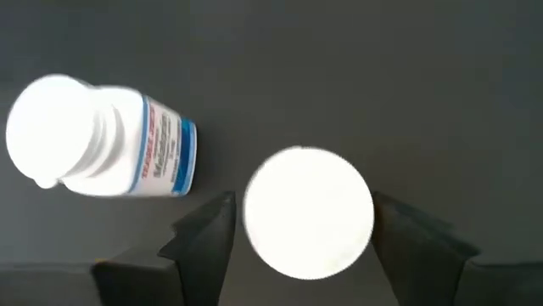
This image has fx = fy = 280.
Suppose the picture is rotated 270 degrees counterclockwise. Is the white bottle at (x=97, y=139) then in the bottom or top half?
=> top
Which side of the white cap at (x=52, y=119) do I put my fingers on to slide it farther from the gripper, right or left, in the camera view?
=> right
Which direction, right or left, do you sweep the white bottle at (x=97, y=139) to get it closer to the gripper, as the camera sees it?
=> right
